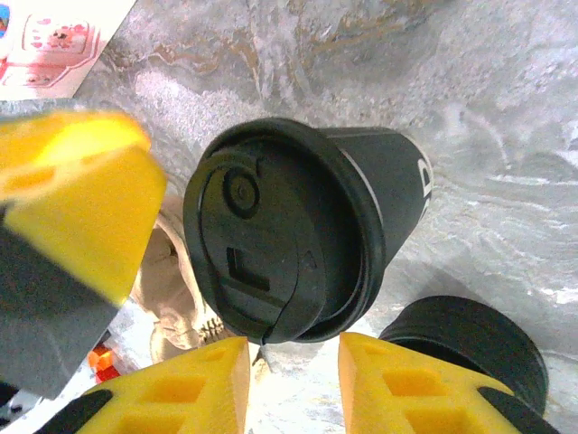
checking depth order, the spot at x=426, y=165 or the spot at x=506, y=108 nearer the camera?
the spot at x=506, y=108
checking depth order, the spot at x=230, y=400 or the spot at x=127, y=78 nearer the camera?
the spot at x=230, y=400
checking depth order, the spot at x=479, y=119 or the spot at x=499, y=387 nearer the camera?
the spot at x=499, y=387
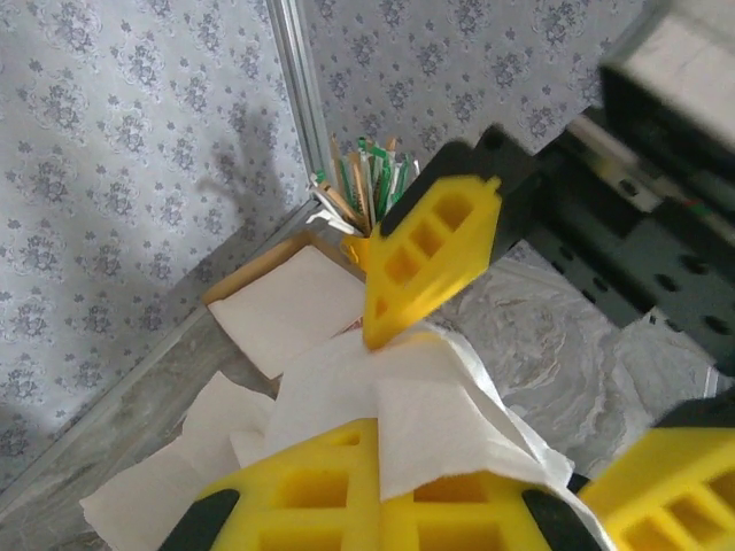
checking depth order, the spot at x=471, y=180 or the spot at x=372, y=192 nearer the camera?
the spot at x=471, y=180
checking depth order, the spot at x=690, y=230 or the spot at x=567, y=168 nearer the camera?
the spot at x=690, y=230
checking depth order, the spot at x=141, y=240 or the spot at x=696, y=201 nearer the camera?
the spot at x=696, y=201
